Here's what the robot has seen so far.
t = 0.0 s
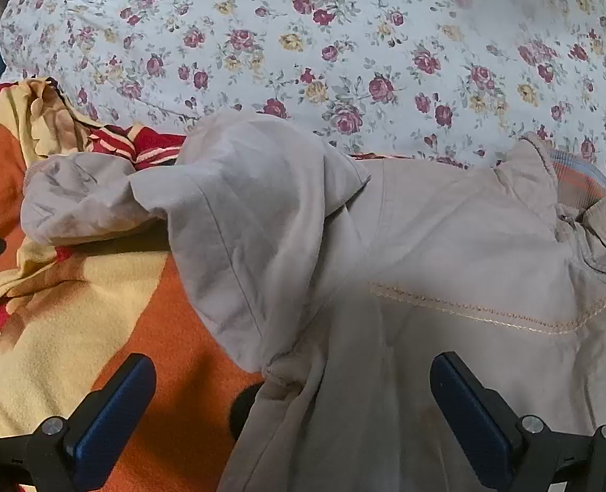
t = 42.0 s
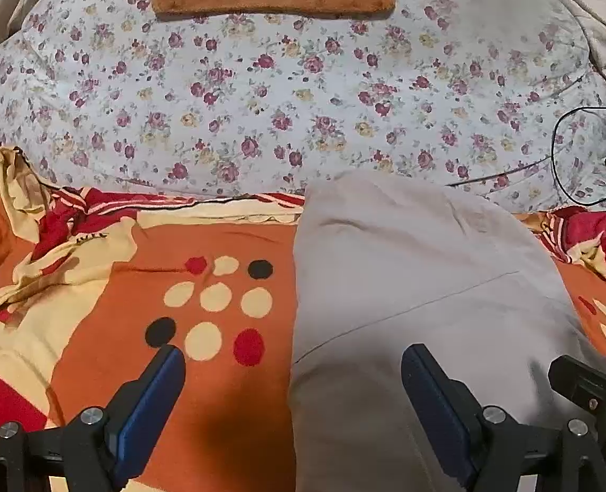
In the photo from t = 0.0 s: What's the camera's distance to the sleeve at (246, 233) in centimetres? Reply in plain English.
Roughly 12.8 cm.
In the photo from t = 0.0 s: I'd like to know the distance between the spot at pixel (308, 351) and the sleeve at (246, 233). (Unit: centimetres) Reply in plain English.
That's roughly 5.6 cm.
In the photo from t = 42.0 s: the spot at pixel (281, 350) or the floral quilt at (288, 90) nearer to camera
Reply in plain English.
The spot at pixel (281, 350) is nearer the lens.
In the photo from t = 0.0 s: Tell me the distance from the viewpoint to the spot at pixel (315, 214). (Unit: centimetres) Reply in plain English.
Close to 15.7 cm.
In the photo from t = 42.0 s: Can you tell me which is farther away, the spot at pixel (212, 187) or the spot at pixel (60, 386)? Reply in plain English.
The spot at pixel (212, 187) lies farther out.
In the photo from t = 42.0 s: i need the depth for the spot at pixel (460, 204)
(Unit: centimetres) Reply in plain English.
About 25.1 cm.
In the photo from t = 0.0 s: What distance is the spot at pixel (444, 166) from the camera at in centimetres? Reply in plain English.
27.4 cm.
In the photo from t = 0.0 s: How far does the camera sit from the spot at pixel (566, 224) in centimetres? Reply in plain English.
24.7 cm, roughly.
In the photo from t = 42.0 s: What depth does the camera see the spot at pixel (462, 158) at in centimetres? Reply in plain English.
About 46.2 cm from the camera.
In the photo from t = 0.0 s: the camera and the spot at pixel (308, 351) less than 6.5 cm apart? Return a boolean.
False
